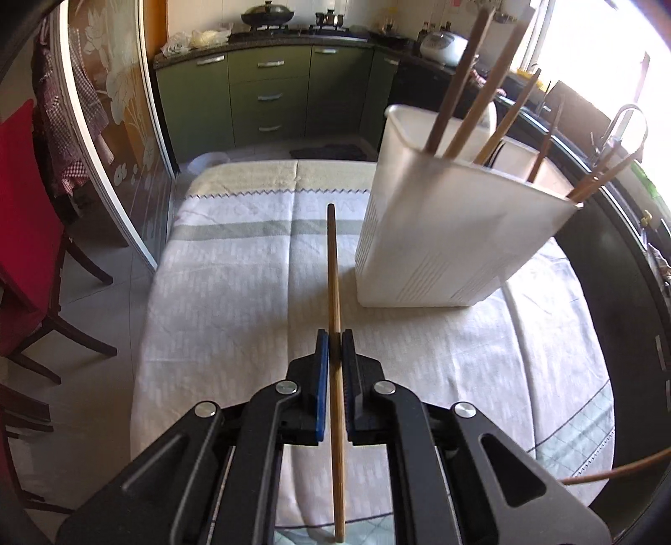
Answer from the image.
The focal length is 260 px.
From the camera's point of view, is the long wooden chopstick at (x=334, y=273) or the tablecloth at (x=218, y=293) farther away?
The tablecloth.
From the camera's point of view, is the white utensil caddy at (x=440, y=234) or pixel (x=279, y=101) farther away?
Pixel (x=279, y=101).
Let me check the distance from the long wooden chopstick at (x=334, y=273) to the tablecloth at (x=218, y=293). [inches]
About 5.2 in.
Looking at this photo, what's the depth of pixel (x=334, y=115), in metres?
About 1.500 m.
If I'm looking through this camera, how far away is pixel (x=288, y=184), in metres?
About 0.316 m.
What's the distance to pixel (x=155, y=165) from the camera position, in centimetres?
About 97.6 cm.
